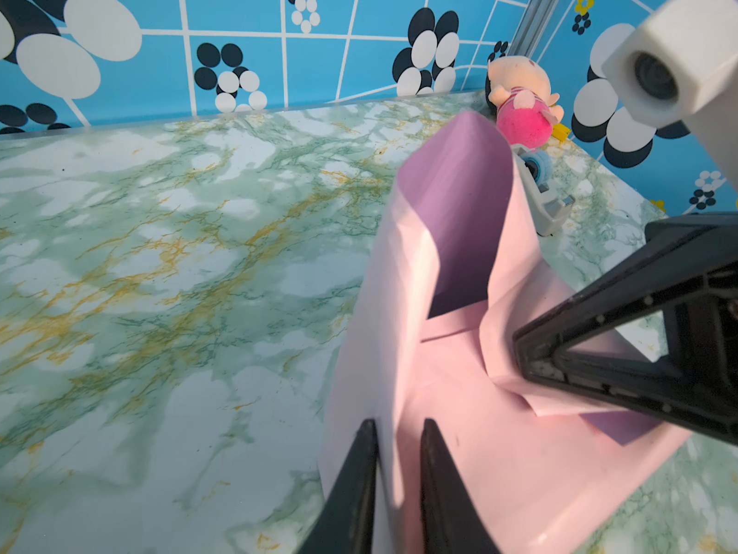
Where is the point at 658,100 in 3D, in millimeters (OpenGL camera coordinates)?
(103, 59, -98)

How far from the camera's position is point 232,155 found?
0.350m

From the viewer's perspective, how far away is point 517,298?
0.418 ft

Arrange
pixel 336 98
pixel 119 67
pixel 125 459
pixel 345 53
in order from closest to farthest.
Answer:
pixel 125 459 → pixel 119 67 → pixel 345 53 → pixel 336 98

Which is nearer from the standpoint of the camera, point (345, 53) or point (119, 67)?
point (119, 67)

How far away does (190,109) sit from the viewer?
0.398 meters

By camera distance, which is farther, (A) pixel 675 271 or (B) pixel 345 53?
(B) pixel 345 53

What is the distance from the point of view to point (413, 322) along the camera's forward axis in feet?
0.265

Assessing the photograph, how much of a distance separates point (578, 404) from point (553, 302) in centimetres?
4.0

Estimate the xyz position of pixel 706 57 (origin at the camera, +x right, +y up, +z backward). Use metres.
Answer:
(0.098, 0.059, -0.077)

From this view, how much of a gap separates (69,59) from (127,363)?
300mm

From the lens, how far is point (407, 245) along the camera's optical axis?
0.255ft

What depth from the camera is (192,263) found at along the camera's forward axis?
270 mm

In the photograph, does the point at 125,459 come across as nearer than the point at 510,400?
No

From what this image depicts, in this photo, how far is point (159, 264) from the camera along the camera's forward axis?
264 millimetres

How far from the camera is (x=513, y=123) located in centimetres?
43.7

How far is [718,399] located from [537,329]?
0.183ft

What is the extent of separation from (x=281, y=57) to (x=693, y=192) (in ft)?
2.212

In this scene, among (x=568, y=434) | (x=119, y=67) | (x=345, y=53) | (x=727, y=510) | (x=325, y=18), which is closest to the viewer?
(x=568, y=434)

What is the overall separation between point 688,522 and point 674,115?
0.289 metres

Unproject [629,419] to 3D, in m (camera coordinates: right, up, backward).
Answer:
(0.095, -0.049, -0.108)

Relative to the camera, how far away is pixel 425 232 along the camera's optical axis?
0.254ft

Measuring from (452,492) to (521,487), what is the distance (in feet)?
0.168
